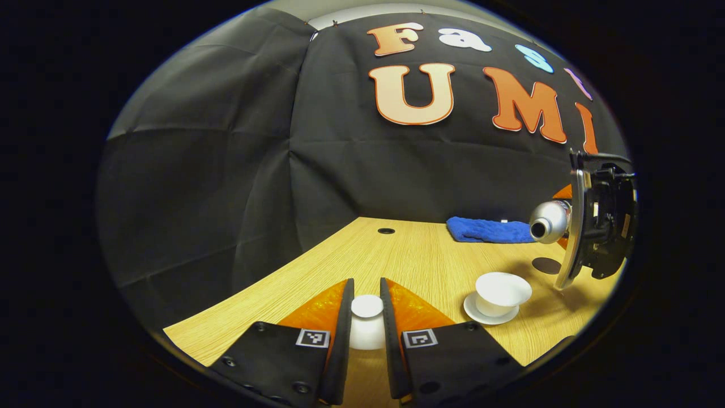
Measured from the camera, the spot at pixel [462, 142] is 51.0 centimeters away.
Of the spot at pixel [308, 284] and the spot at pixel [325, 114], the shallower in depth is the spot at pixel [308, 284].
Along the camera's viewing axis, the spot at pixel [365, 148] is 62.3 centimeters out.
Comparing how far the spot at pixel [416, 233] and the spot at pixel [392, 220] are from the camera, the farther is the spot at pixel [392, 220].
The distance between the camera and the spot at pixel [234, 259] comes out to 43.1 centimeters.
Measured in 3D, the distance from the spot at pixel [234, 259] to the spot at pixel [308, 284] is 33.7 centimeters.
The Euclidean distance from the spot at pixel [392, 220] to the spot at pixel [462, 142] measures 42.3 centimeters.
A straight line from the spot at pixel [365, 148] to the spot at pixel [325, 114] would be 22.3 centimeters long.
